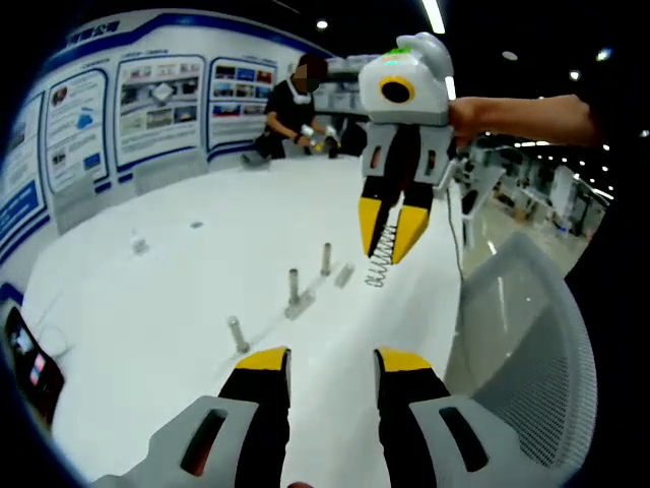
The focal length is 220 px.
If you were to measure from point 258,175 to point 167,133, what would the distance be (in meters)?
1.460

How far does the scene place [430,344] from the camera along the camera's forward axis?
0.827 ft

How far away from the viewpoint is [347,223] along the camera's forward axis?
1.823ft

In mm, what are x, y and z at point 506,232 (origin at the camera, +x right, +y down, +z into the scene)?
(3094, -288, 2807)

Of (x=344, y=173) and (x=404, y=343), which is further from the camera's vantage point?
(x=344, y=173)

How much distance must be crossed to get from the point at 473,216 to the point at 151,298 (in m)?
1.288

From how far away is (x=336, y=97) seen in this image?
2.242 metres

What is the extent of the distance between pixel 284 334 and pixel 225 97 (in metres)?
2.499

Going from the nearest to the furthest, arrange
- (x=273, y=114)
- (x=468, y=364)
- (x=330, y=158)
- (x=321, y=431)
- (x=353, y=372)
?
(x=321, y=431), (x=353, y=372), (x=468, y=364), (x=273, y=114), (x=330, y=158)

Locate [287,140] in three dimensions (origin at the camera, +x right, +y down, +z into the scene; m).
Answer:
(-0.302, -0.806, 1.449)

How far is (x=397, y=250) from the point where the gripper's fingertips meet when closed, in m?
0.086

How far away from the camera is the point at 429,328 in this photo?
27.5 cm

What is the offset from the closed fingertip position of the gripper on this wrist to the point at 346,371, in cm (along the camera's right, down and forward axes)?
(1.8, 8.1, 10.2)

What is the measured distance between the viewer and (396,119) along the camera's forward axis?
0.160 meters

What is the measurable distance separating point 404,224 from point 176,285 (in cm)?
35.5

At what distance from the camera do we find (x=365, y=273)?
14.89 inches

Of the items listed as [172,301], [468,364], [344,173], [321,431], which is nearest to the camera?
[321,431]

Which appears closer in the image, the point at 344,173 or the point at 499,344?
the point at 499,344

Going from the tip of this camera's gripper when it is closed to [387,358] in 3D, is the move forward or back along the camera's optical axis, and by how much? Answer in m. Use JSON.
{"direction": "back", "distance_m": 0.025}

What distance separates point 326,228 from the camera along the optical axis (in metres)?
0.517

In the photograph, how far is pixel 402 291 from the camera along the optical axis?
0.345 meters

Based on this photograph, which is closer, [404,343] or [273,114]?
[404,343]

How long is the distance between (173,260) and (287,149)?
54.13 inches

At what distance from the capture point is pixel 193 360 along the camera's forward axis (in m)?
0.197

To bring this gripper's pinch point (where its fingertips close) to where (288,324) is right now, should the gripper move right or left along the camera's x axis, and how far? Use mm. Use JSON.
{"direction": "left", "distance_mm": 55}

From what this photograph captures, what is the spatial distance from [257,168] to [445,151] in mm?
1098

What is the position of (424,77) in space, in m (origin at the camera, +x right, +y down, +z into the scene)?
(0.069, -0.124, 0.108)
